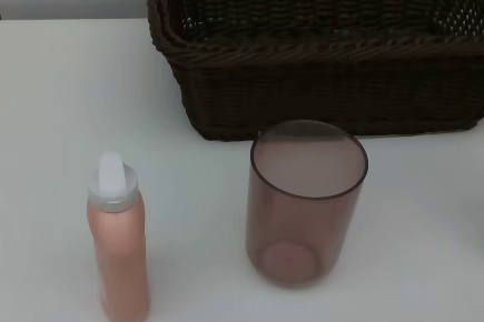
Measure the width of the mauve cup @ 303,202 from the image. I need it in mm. 65mm.
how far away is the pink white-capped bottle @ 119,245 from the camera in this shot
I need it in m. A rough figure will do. 0.38m.
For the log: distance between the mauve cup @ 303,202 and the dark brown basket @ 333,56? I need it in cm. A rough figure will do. 13cm.
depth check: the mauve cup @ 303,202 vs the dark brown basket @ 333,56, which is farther The dark brown basket.
